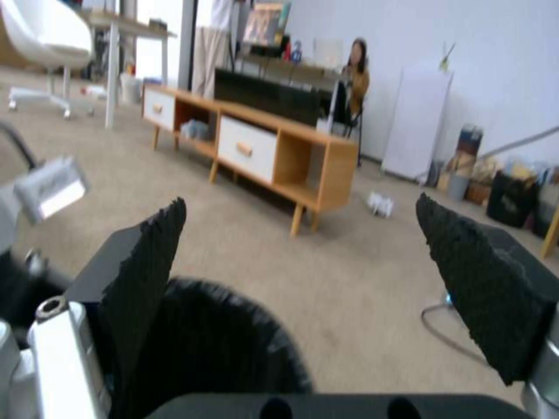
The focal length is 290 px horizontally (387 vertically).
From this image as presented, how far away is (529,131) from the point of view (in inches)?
122.86

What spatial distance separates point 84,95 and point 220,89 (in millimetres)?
2659

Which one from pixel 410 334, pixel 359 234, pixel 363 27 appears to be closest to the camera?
pixel 410 334

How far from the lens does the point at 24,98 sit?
2.504m

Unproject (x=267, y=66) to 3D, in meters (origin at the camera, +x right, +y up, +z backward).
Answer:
(-0.139, 1.169, -3.075)

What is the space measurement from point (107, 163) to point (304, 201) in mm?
1230

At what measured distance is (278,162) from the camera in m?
1.446

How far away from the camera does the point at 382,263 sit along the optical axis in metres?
1.368

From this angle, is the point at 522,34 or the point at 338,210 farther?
the point at 522,34

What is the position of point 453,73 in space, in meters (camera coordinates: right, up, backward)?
(2.111, 1.248, -3.438)

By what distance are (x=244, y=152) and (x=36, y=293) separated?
1.411m

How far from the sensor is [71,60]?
2.447 m

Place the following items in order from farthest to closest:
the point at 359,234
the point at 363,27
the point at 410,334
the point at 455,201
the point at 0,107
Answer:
the point at 363,27
the point at 455,201
the point at 0,107
the point at 359,234
the point at 410,334

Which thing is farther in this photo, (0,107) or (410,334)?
(0,107)

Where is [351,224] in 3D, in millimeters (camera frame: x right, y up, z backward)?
(434, -70, -1736)

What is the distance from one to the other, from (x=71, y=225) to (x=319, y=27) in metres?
4.109

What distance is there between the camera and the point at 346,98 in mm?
3070

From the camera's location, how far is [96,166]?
1.630 metres

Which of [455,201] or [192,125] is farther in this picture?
[455,201]

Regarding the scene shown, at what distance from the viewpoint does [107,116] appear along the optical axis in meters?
2.518

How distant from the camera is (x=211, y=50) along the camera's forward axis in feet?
8.121

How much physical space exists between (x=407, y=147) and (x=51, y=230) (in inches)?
136.54

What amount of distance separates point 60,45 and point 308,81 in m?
2.210
